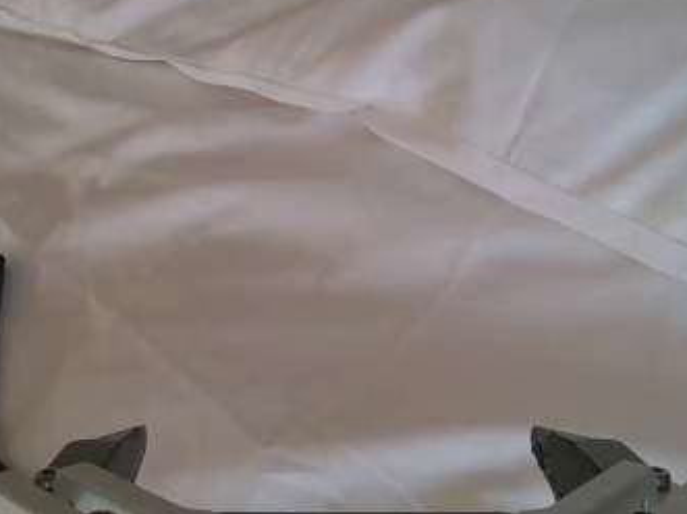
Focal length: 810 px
Tell me how far into the scene the spot at (295, 280) sits, measured from the camera. 18.9 inches
What's the camera's distance to the spot at (301, 369)? 17.1 inches
what depth is the spot at (374, 490) at 14.5 inches
Does the camera see the spot at (198, 220) at a greater distance than the spot at (104, 46)? Yes or no? no
